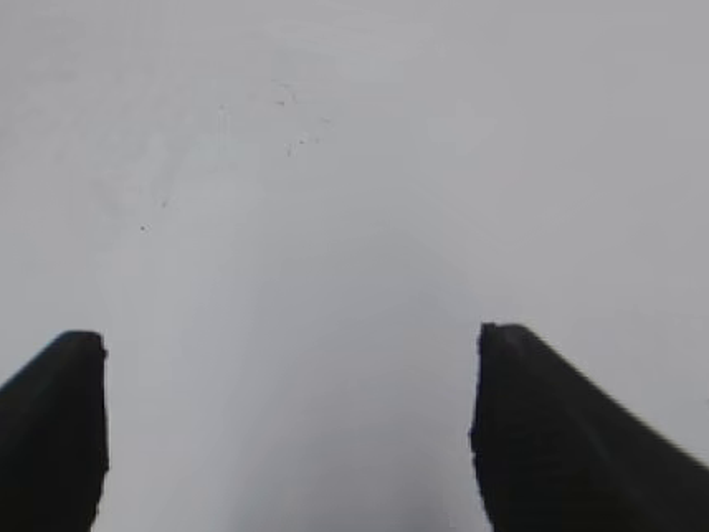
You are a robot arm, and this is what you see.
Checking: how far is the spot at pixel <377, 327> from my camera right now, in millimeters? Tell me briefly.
The depth of the spot at pixel <377, 327> is 392 mm.

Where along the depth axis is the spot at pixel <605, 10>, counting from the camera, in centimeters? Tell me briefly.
From the viewpoint of this photo, the spot at pixel <605, 10> is 53.8 cm away.

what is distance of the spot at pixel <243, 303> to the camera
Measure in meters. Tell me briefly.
The distance between the lens and the spot at pixel <243, 303> is 0.393 m.

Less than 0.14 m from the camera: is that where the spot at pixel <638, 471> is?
yes

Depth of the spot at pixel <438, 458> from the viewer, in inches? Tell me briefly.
The spot at pixel <438, 458> sits 14.2 in from the camera.

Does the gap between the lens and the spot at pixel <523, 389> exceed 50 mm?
yes

